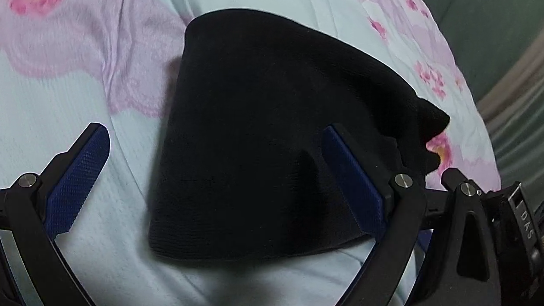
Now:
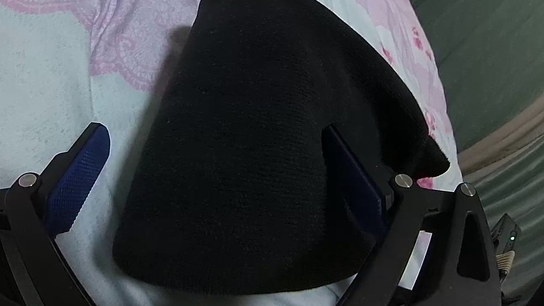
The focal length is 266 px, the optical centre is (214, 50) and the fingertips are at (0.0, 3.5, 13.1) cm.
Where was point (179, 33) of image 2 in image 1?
[174, 63]
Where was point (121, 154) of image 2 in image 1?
[148, 168]
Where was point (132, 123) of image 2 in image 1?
[152, 143]
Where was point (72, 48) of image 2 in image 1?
[91, 98]
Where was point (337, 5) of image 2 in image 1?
out of view
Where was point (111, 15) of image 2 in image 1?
[115, 63]
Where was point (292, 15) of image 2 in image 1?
[263, 37]
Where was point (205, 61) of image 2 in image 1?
[192, 88]
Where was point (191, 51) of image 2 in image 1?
[183, 80]
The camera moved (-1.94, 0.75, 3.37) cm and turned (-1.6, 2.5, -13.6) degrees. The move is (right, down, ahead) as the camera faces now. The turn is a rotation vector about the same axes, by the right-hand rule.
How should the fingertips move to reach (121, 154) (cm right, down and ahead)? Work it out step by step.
Same point in image 1: (148, 168)
Lens distortion: too large to triangulate
Estimated depth ≈ 11.2 cm
Right of the camera ≈ -4.4 cm
Down from the camera ≈ 4.8 cm
From the fingertips = (right, down, depth) - fingertips = (-4.4, 4.8, 11.2) - (0.0, 3.5, 13.1) = (-4.4, 1.3, -1.9) cm
Would closing now pinch that exact spot? maybe
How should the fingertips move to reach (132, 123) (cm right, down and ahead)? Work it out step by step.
Same point in image 1: (152, 143)
Lens distortion: too large to triangulate
Estimated depth ≈ 12.3 cm
Right of the camera ≈ -4.0 cm
Down from the camera ≈ 3.6 cm
From the fingertips = (right, down, depth) - fingertips = (-4.0, 3.6, 12.3) - (0.0, 3.5, 13.1) = (-4.0, 0.1, -0.8) cm
Would closing now pinch that exact spot? maybe
